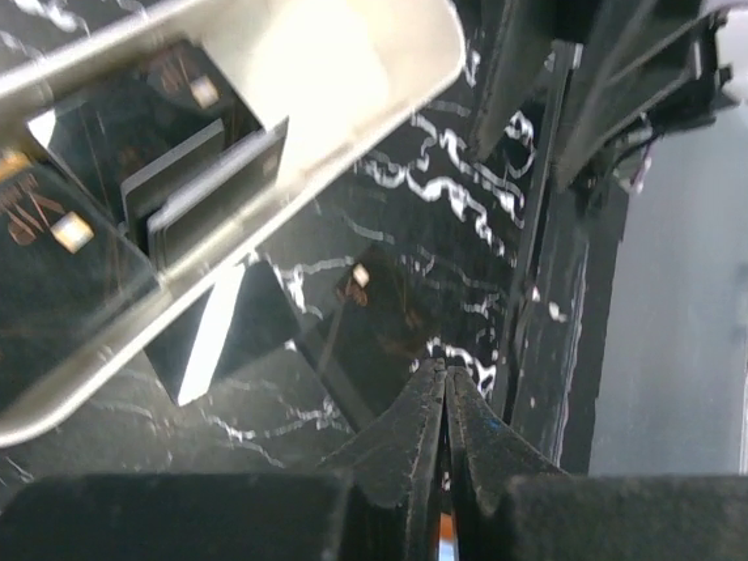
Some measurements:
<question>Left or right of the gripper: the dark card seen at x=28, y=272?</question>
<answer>left</answer>
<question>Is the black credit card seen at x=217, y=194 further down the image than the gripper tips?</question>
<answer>no</answer>
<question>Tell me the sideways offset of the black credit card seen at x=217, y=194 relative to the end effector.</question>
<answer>115 mm to the left</answer>
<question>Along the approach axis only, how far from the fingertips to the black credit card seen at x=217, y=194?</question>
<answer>143 mm</answer>
